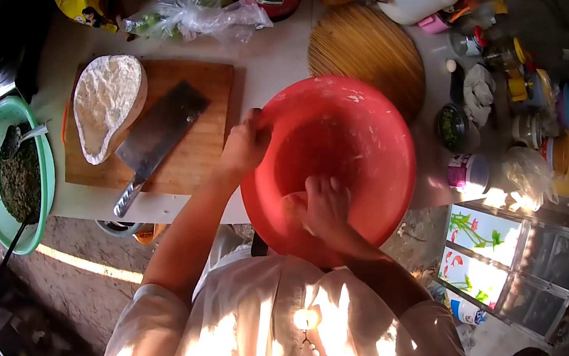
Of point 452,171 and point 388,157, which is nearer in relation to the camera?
point 388,157

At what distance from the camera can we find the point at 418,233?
1.661 meters

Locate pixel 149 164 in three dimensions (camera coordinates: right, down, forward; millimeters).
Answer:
(-279, -27, 437)

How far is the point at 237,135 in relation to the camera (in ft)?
1.166

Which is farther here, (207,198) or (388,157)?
(388,157)

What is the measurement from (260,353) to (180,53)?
1.757 ft

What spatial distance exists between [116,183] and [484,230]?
77.62 inches

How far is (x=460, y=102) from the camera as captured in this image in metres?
0.668

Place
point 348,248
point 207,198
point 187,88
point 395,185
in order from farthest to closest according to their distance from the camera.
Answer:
point 395,185
point 187,88
point 348,248
point 207,198

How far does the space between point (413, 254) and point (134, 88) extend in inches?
80.16

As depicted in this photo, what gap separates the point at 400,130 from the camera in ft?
1.501

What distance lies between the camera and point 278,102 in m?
0.393

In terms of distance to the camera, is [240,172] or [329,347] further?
[240,172]

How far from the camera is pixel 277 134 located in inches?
20.71

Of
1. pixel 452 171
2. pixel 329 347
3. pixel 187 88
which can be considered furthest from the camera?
pixel 452 171

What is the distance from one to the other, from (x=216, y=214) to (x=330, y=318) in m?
0.207

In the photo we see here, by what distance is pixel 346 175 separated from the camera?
0.577 m

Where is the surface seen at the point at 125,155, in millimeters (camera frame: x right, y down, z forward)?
(-332, -44, 419)

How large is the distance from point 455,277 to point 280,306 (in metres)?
1.952

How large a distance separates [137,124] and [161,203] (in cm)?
17.7

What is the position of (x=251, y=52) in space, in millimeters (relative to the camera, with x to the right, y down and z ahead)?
(-76, -283, 487)

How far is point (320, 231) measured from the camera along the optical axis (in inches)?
16.37

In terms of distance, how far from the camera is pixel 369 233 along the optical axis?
490 mm
